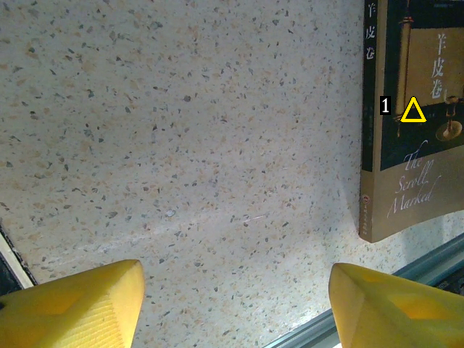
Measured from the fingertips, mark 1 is 8 in away.
